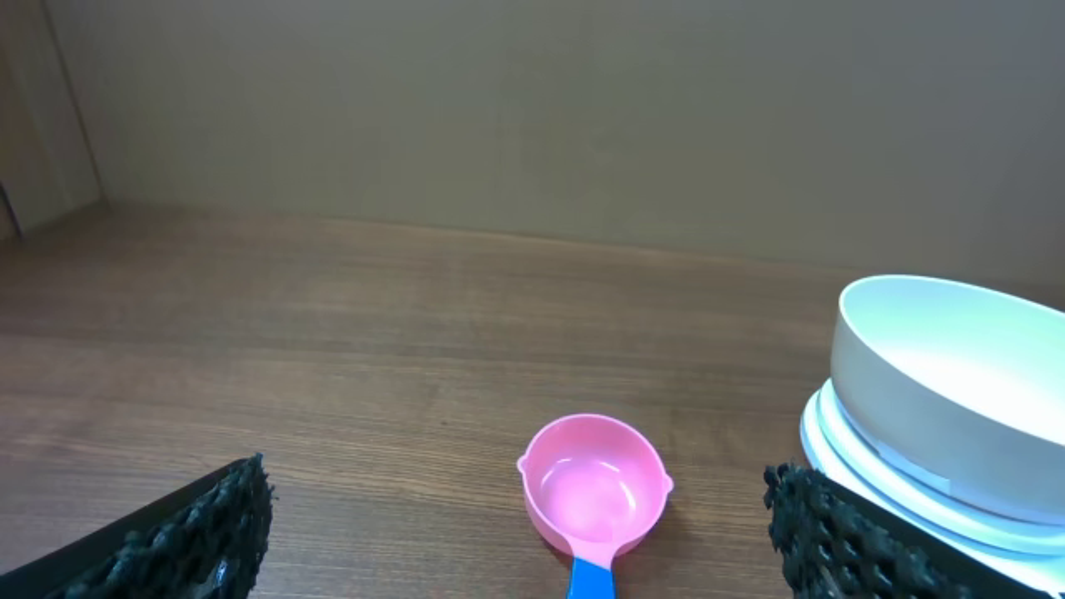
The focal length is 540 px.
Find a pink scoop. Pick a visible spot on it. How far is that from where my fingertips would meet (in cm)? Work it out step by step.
Where the fingertips would meet: at (527, 492), depth ≈ 9.5 cm
Pink scoop: at (596, 481), depth ≈ 30.4 cm
Forward = object depth − fingertip depth = 30.4 − 9.5 = 20.9 cm
Right of the fingertips ≈ 3.6 cm
Down from the fingertips ≈ 6.8 cm
Total distance = √(forward² + right² + down²) = √(20.9² + 3.6² + 6.8²) = 22.3 cm
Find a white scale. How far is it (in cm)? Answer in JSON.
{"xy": [1015, 546], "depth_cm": 26.2}
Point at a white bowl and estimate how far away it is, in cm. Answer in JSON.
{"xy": [949, 348], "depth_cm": 35.4}
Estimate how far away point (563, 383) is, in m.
0.40
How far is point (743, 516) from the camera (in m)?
0.30
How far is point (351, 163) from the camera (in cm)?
59.8
